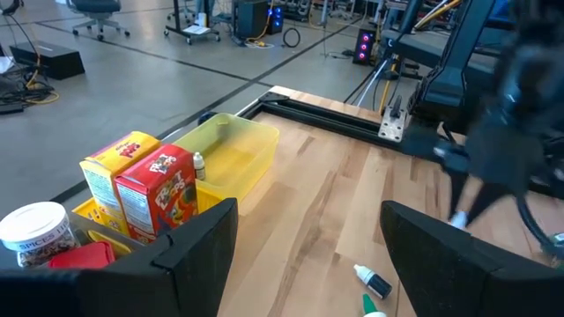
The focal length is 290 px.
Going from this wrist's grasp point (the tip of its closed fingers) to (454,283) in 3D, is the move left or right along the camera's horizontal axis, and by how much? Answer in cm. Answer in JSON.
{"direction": "right", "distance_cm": 3.1}

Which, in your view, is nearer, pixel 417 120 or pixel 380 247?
pixel 380 247

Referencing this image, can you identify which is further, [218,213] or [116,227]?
[116,227]

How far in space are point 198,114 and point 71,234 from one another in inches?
89.85

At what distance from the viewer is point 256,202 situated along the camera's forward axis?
1.451 ft

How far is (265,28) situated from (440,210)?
15.516 feet

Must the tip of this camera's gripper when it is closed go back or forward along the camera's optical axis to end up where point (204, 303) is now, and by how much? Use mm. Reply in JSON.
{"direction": "back", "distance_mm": 34}

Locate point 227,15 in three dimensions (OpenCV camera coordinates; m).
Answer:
(-0.911, -2.341, 4.556)

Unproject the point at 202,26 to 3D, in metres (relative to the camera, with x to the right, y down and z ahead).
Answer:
(-1.210, -1.976, 4.174)

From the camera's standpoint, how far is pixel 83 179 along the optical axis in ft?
5.323

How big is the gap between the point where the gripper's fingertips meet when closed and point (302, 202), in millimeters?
346

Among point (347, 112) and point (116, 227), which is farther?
point (347, 112)

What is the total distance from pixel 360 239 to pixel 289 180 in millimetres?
156

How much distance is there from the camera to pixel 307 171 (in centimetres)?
52.2

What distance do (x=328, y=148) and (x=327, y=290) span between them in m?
0.317

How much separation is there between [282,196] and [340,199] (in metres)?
0.096

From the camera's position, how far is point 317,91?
3.140 m

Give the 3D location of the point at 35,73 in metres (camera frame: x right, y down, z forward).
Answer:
(-2.186, -0.770, 2.480)

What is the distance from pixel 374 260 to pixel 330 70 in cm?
367.0

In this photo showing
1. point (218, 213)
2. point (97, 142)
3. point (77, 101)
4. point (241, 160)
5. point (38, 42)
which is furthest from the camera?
point (38, 42)

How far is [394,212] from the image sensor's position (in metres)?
0.096

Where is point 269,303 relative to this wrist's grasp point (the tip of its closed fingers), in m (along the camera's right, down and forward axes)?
(-0.027, 0.138, 0.204)

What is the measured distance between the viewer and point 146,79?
2.871 metres

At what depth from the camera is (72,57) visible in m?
2.682

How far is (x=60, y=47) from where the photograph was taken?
2.767 meters

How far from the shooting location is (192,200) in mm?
347

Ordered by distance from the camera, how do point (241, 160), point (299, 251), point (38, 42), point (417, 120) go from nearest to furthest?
point (299, 251)
point (241, 160)
point (417, 120)
point (38, 42)
